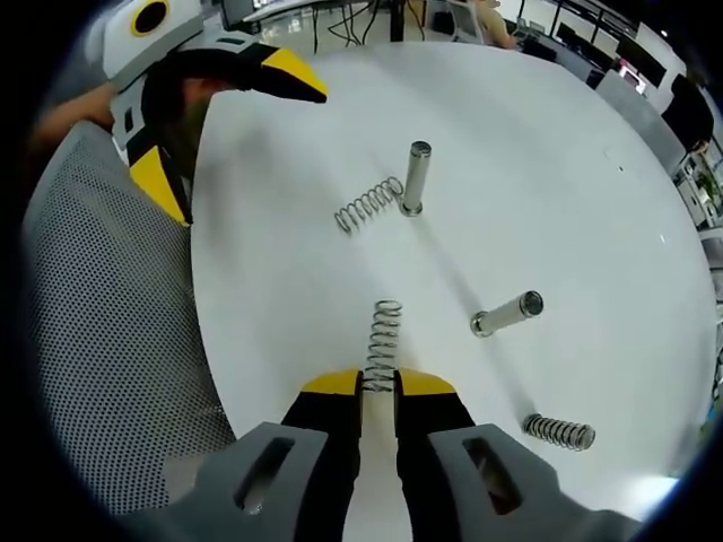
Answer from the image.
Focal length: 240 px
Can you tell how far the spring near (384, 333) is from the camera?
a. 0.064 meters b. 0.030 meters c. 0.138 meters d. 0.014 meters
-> c
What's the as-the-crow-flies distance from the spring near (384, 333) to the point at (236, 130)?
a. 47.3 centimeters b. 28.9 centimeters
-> b
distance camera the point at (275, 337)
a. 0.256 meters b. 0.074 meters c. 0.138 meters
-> c
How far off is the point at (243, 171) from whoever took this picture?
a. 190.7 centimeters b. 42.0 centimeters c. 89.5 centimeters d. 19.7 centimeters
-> d
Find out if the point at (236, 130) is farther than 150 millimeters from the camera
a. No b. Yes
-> b
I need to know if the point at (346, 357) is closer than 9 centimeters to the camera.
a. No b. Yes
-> a
